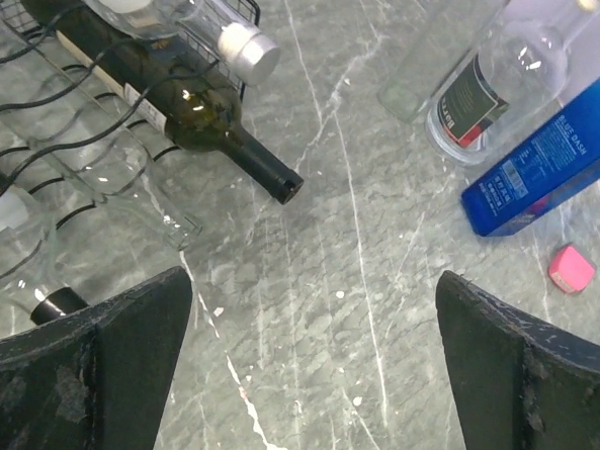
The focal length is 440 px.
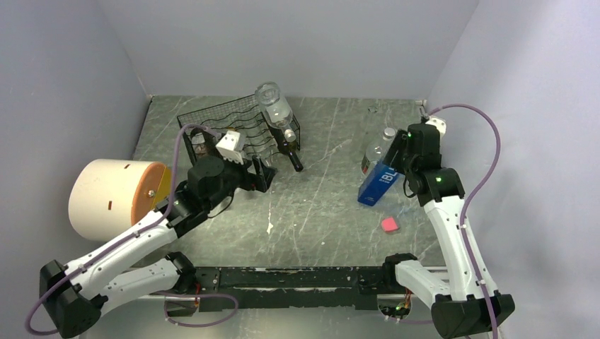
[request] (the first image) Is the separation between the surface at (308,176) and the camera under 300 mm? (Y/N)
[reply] N
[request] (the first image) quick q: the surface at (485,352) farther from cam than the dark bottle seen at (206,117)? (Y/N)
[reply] N
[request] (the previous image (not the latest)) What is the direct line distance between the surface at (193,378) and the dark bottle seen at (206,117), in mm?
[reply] approximately 211 mm
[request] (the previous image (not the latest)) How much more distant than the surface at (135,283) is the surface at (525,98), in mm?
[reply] approximately 55 mm
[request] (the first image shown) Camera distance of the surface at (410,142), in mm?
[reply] approximately 517 mm
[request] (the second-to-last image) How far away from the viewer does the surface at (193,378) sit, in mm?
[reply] approximately 348 mm
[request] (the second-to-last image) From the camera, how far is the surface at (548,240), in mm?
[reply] approximately 514 mm
